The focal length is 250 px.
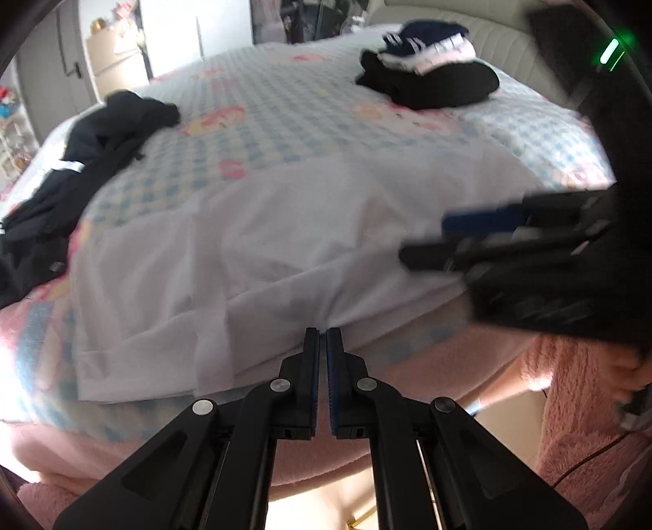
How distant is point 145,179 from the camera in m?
0.22

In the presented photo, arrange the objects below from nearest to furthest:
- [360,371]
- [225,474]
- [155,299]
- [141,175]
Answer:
[225,474]
[360,371]
[155,299]
[141,175]

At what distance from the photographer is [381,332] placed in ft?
0.43

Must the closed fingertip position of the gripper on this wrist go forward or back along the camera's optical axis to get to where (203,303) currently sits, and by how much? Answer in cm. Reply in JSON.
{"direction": "back", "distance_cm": 2.1}

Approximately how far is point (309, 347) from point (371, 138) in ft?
0.86

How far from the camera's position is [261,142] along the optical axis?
0.25m

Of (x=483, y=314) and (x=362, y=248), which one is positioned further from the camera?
(x=362, y=248)

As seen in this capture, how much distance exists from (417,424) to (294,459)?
80mm

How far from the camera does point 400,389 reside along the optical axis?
0.13 metres

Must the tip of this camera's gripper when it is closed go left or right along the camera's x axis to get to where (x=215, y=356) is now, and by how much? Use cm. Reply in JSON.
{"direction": "left", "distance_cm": 4.7}

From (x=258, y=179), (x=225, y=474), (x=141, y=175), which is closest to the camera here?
(x=225, y=474)

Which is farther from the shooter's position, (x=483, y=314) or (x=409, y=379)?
(x=409, y=379)

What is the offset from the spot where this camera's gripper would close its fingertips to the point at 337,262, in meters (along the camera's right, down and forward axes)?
(0.009, -0.039, -0.006)

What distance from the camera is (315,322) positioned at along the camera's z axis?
120 mm

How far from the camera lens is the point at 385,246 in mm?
133

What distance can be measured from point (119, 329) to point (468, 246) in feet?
0.55

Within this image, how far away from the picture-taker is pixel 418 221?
157 millimetres

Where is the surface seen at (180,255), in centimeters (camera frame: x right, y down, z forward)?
(-7.3, -0.8, 11.8)

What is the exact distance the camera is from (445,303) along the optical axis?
14.9 cm

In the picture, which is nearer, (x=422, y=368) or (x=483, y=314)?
(x=483, y=314)

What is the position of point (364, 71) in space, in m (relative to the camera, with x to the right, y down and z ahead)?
(0.099, -0.438, 0.416)

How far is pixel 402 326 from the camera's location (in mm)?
142

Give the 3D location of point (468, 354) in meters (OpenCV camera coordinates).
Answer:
(0.097, 0.055, 0.137)

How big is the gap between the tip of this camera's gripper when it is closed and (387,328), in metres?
0.04

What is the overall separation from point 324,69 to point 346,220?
0.65 m

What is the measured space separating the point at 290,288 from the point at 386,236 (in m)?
0.07

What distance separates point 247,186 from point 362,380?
0.13 metres
